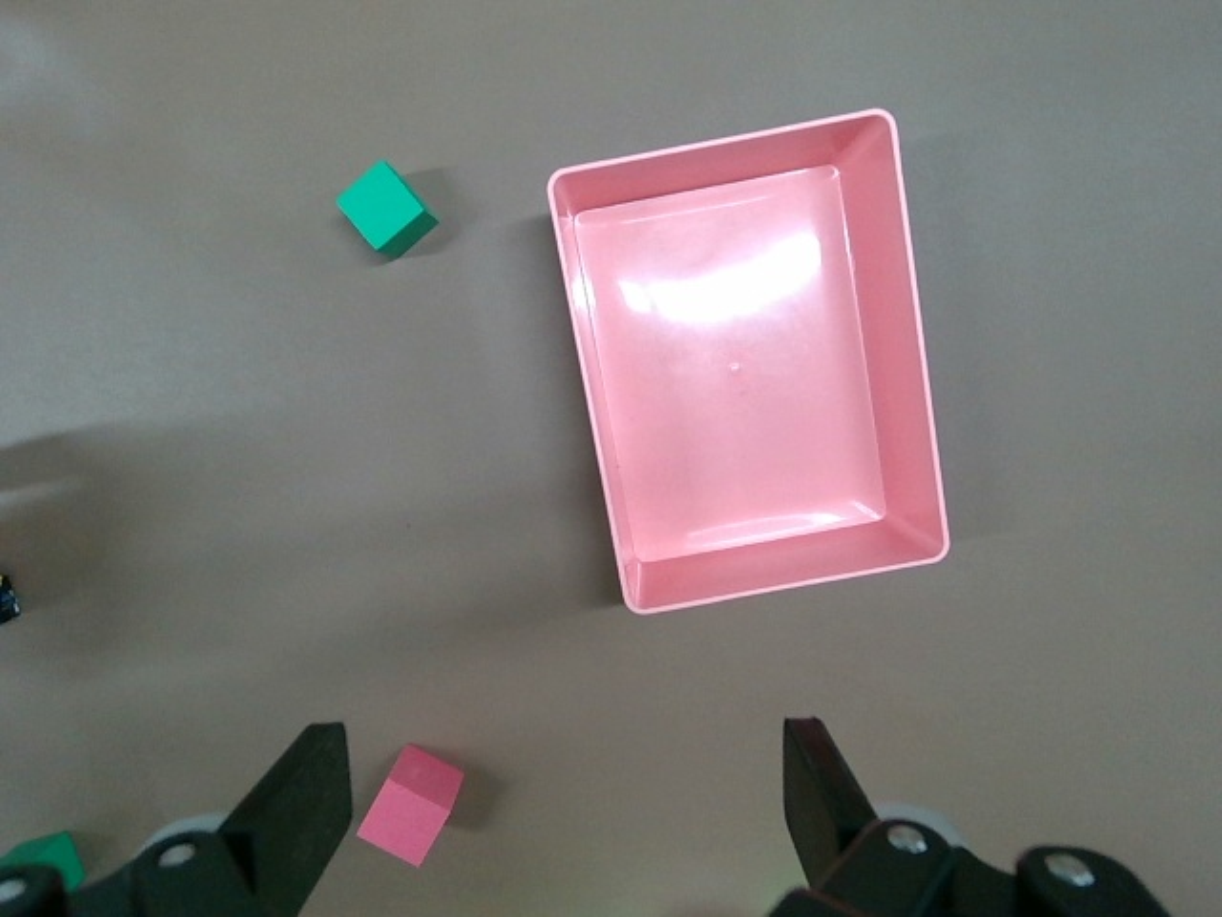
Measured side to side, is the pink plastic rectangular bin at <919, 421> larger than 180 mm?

yes

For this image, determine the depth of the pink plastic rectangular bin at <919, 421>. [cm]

The pink plastic rectangular bin at <919, 421> sits about 53 cm away.

